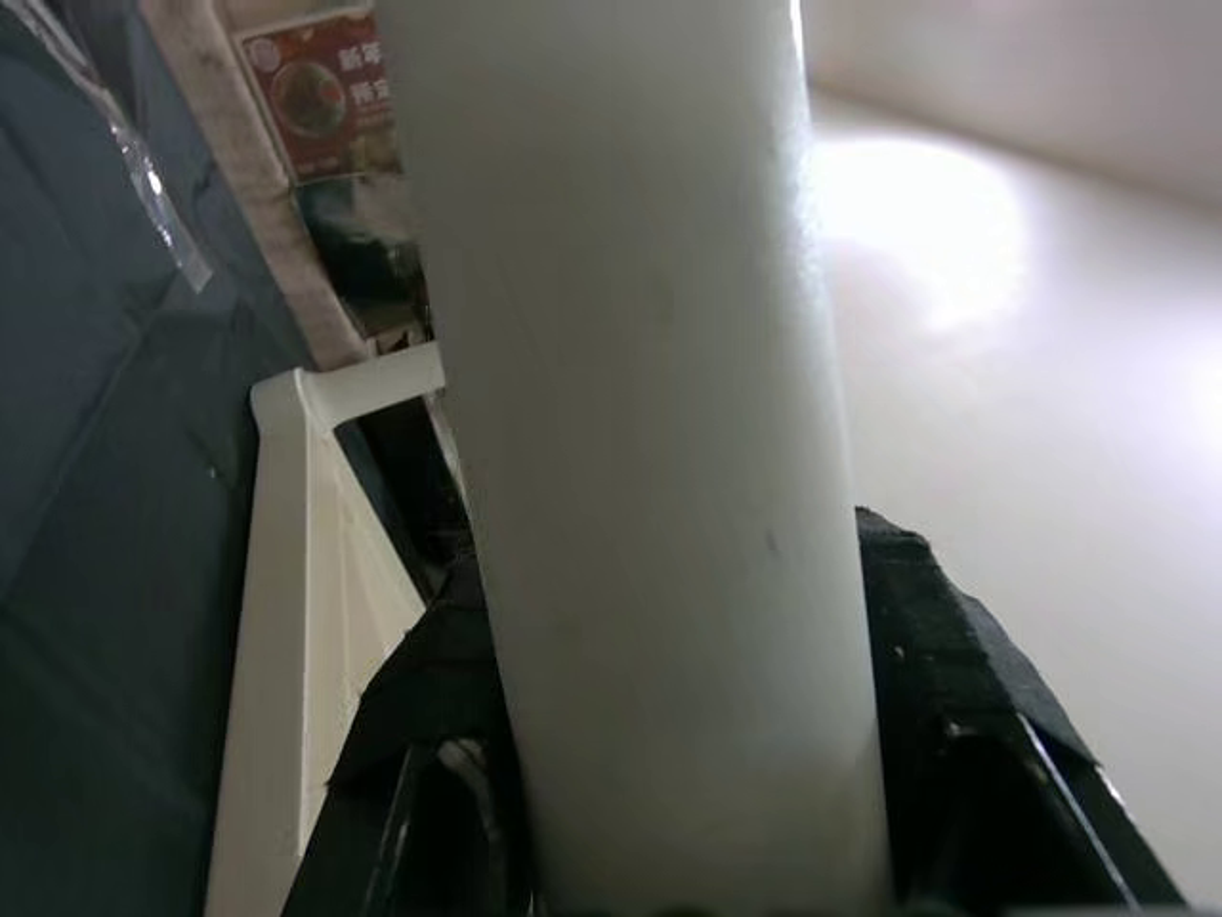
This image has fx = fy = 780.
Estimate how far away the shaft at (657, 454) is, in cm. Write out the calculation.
True span: about 2.9 cm
Edge pixels: (464, 476), (844, 434)
Span in the image = sqrt((844 - 464)^2 + (476 - 434)^2) = 382 px
Distance = focal length * true span / span in the image = 780 * 2.9 / 382 = 5.9 cm
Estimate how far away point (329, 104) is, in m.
1.003
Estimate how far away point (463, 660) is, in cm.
6.7
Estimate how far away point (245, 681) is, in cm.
37.8
